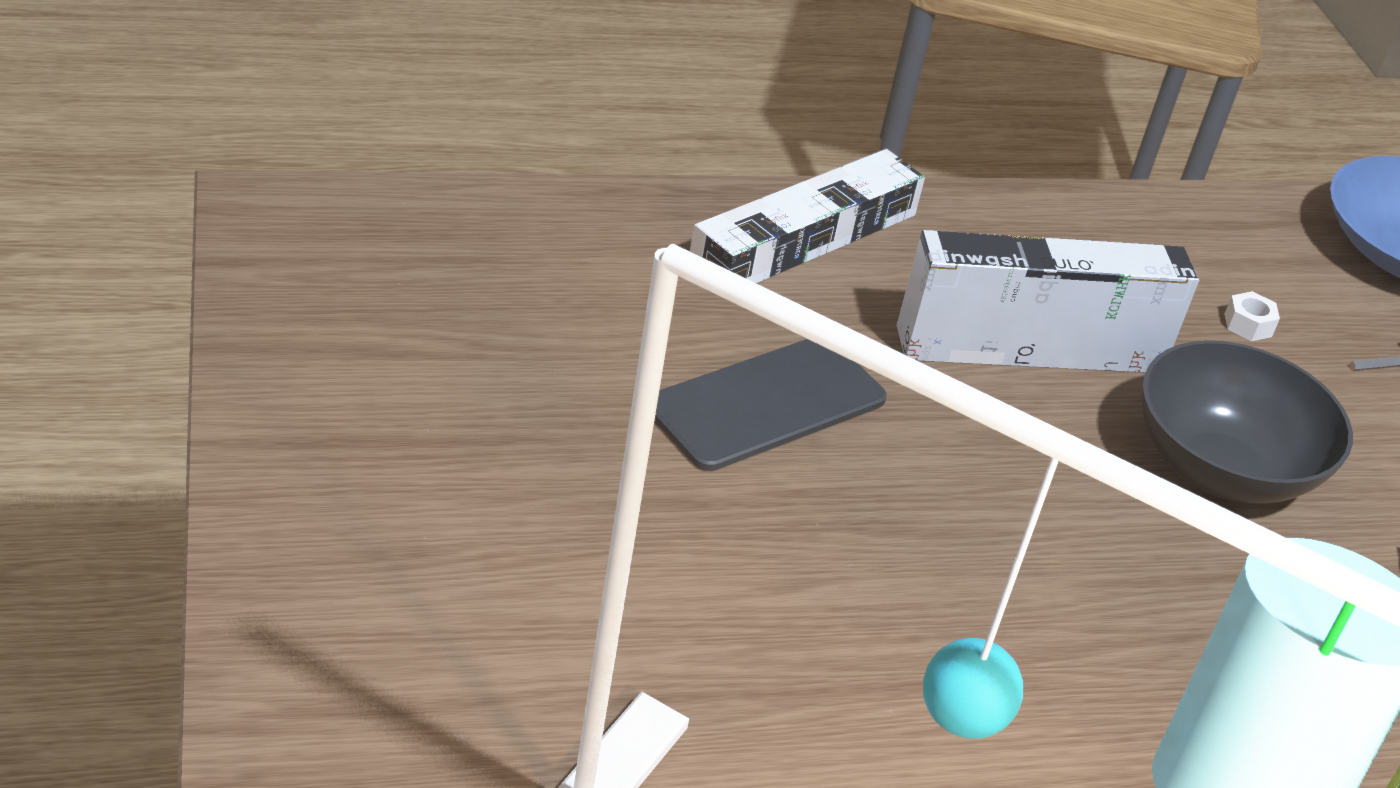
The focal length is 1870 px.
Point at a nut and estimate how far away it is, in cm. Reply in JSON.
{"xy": [1251, 316], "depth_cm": 132.0}
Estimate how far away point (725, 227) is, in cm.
128.0
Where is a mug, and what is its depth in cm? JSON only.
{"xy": [1286, 687], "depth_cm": 66.0}
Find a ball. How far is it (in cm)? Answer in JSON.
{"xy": [972, 689], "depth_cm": 72.9}
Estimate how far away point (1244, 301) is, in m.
1.336
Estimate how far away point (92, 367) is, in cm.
223.7
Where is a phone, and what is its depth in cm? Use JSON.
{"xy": [764, 403], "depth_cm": 119.0}
